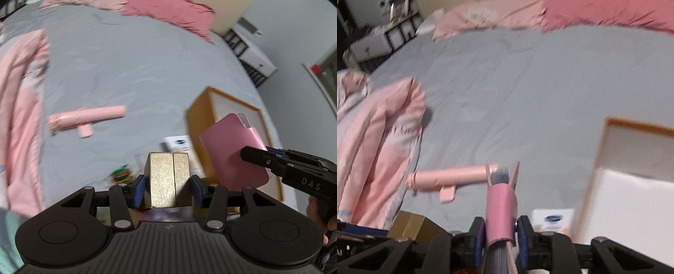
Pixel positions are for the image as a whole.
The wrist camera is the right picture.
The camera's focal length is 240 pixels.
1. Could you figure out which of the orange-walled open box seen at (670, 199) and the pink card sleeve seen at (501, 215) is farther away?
The farther one is the orange-walled open box.
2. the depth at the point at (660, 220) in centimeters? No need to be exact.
Depth: 30 cm.
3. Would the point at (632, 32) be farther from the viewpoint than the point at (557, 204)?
yes
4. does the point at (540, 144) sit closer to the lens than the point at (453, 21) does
yes
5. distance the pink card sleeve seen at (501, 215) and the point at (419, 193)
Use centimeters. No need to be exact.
Approximately 38 cm.
